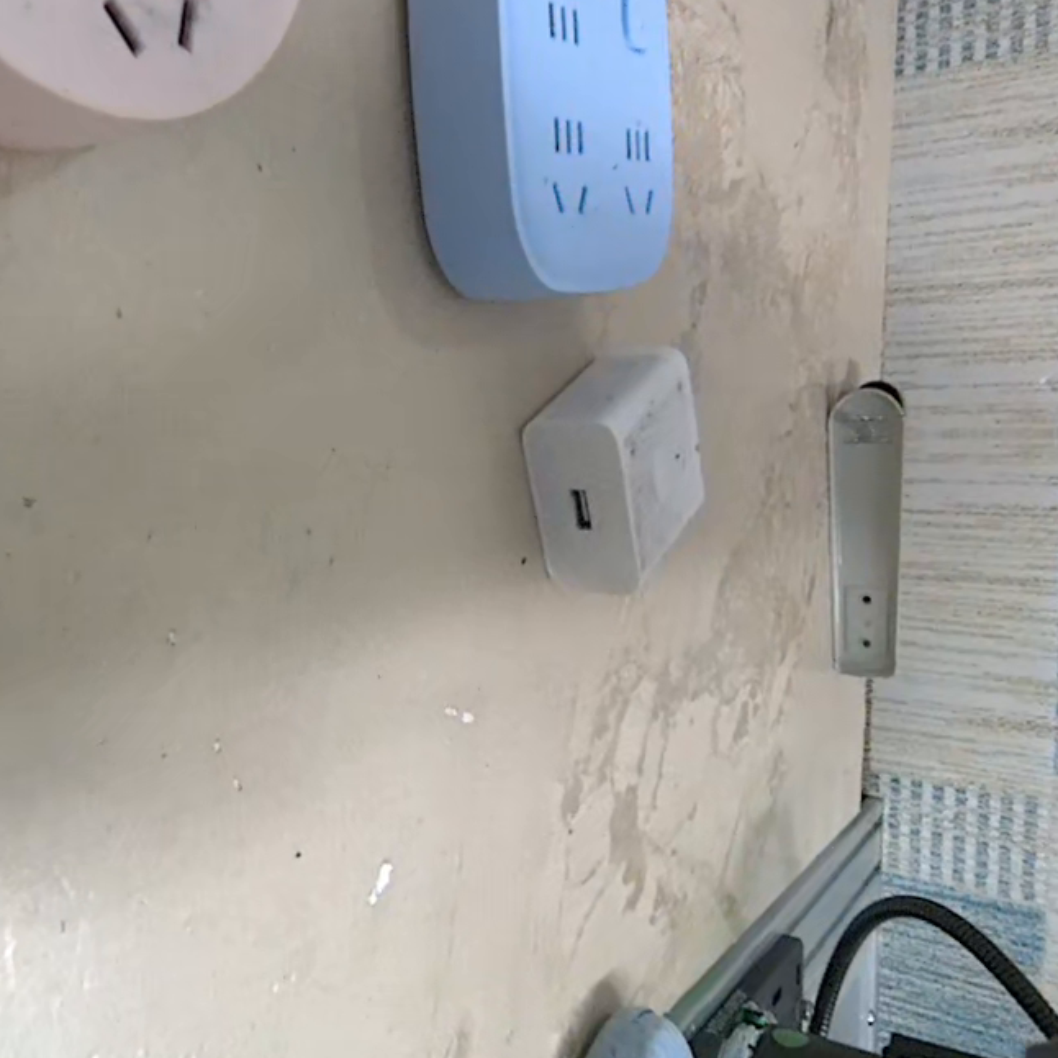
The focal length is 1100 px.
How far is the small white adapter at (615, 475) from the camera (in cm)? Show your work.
Physical size ≈ 6.6 cm
Endpoints: (598, 360), (633, 590)
Size in the image = √((633 − 598)² + (590 − 360)²) = 233 px
Distance = focal length × physical size / size in the image = 1100 × 6.6 / 233 = 31.2 cm
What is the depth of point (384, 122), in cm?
26.5
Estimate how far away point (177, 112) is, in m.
0.18
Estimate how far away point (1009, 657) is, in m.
0.70
